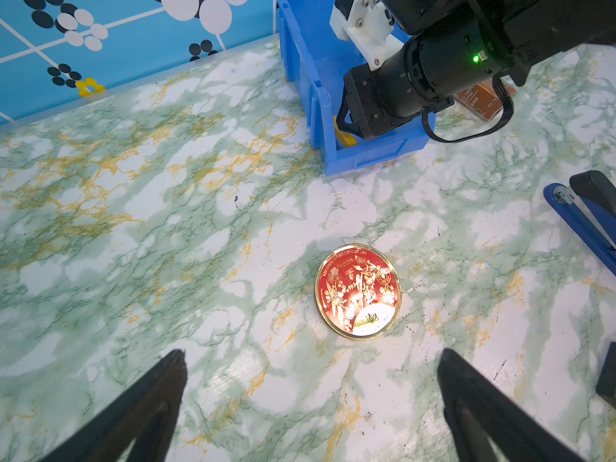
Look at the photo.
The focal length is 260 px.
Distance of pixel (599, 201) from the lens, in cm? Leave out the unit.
33.6
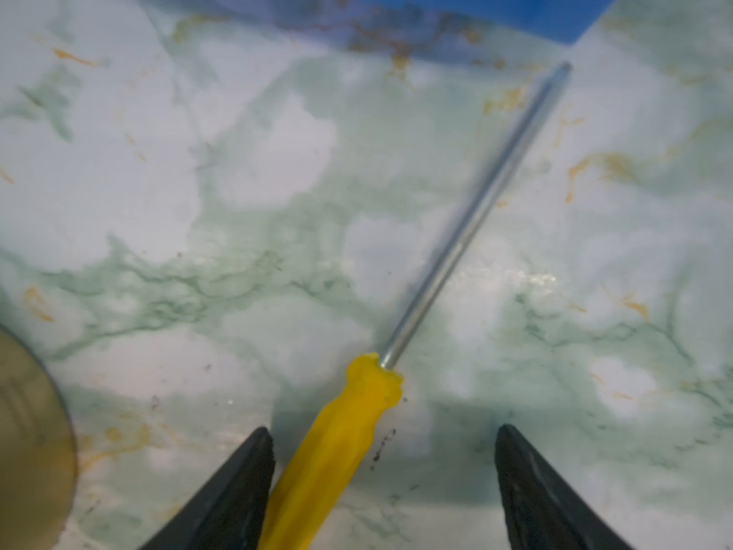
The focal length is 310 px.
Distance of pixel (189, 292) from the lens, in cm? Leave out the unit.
9.8
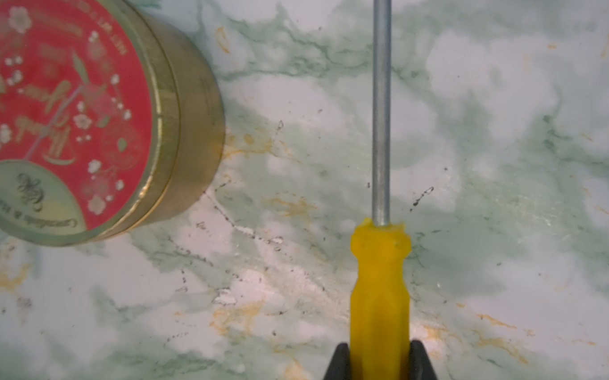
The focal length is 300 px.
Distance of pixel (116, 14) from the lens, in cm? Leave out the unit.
12.3
